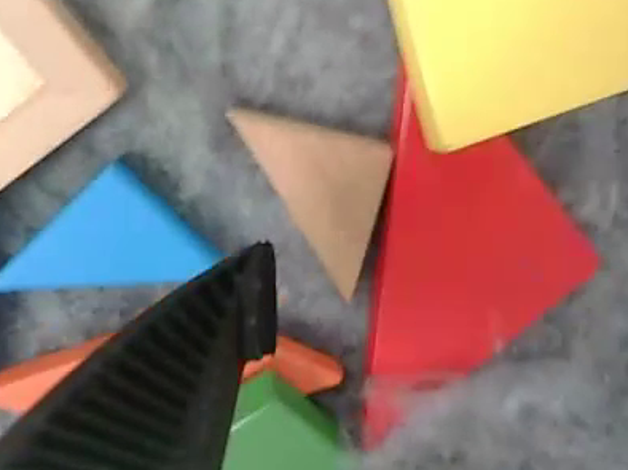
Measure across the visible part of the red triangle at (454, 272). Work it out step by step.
Real size: about 4.6 cm
Edge pixels: (375, 260), (573, 290)
Size in the image = sqrt((573 - 375)^2 + (290 - 260)^2) = 200 px
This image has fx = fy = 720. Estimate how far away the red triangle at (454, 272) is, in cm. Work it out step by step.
Distance = focal length * real size / size in the image = 720 * 4.6 / 200 = 16.6 cm
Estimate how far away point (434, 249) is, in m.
0.154
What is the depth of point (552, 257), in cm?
15.9
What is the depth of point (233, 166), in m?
0.152
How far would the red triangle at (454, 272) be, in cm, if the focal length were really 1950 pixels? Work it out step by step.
Distance = focal length * real size / size in the image = 1950 * 4.6 / 200 = 44.9 cm
